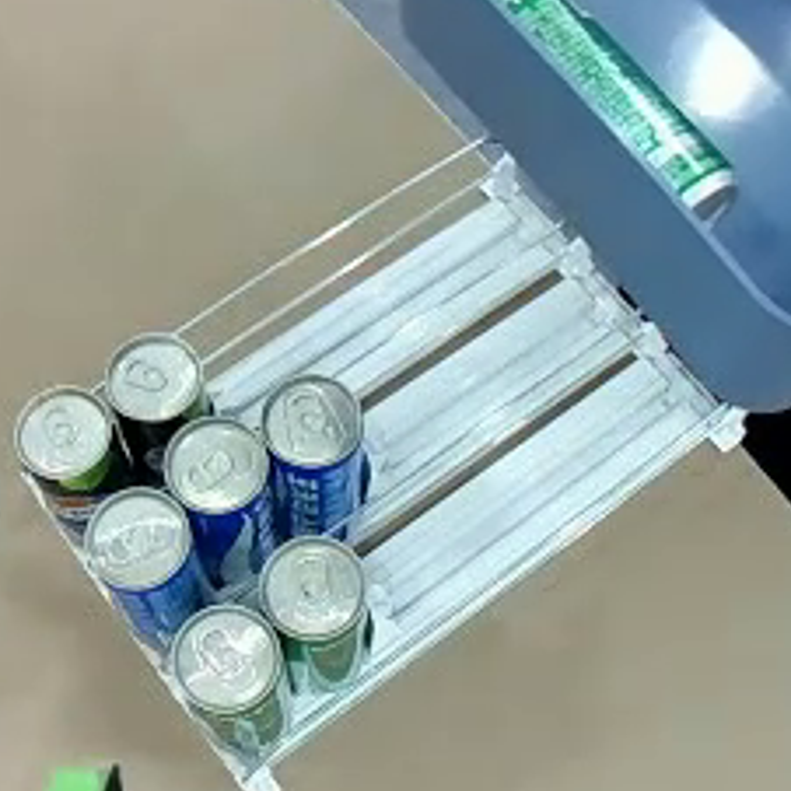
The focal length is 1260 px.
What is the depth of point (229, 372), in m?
0.782
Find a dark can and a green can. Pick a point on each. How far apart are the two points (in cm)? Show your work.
Dark can: at (218, 460), depth ≈ 61.0 cm
Green can: at (313, 582), depth ≈ 59.2 cm
Offset across the image ≈ 7.5 cm
Depth offset = 61.0 − 59.2 = 1.8 cm
Total distance = √(offset across the image² + depth offset²) = √(7.5² + 1.8²) = 7.7 cm
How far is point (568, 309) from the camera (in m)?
0.814
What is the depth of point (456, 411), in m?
0.782
